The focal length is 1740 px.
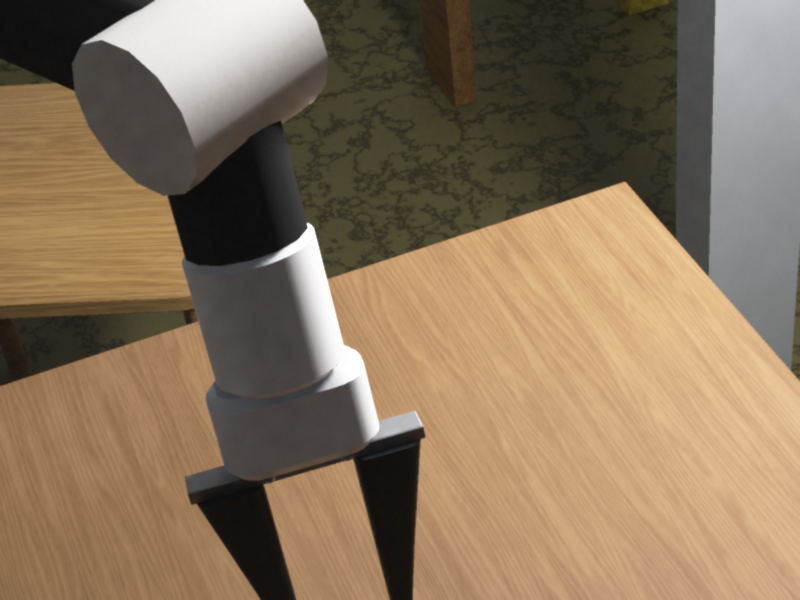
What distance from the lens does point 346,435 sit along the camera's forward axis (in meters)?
0.72

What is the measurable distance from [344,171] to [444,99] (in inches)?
9.45

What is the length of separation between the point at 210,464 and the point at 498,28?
6.767 feet

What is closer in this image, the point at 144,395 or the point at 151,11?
the point at 151,11

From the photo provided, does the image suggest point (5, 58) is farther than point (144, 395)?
No

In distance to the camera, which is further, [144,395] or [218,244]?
[144,395]

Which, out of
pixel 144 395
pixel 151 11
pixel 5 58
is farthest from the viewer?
pixel 144 395

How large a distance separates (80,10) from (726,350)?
0.55 metres

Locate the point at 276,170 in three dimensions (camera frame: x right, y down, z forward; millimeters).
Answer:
(-48, -50, 676)

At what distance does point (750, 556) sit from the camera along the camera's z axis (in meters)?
0.96

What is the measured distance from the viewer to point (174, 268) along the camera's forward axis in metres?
1.86

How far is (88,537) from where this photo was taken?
1016mm

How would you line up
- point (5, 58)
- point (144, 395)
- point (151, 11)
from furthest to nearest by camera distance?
point (144, 395), point (5, 58), point (151, 11)

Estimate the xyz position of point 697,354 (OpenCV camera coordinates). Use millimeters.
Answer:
(185, 34, 1084)

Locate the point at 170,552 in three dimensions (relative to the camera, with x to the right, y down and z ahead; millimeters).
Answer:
(-132, 145, 1001)

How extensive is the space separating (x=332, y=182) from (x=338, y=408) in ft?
6.64

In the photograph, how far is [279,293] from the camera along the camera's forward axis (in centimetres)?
68.4

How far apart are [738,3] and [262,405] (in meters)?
1.22

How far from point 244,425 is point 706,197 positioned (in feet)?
4.36

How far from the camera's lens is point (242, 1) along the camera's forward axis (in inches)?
25.86

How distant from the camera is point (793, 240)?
2.04 m

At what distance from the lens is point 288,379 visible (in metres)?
0.70

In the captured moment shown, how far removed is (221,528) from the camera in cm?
73.1
